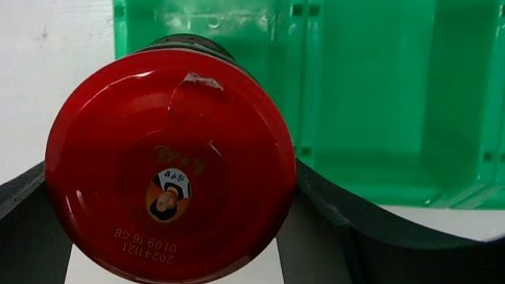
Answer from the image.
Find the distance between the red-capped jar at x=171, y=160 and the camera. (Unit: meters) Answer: Roughly 0.105 meters.
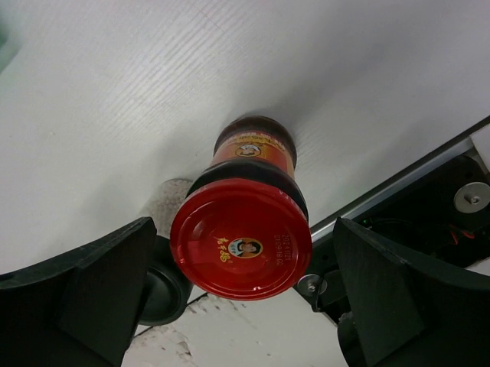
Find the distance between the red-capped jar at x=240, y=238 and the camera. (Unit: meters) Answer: Roughly 0.135 meters.
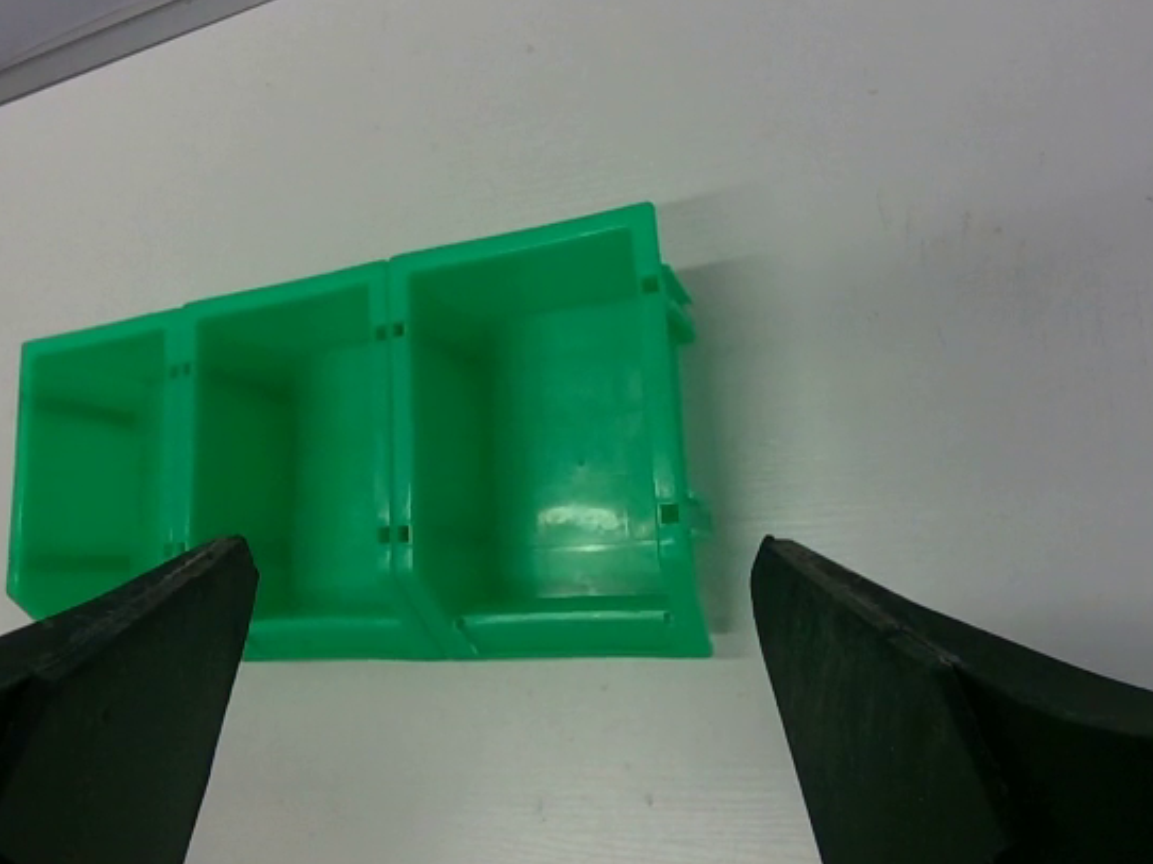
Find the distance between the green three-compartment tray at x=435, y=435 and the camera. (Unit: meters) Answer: Roughly 0.374 meters.
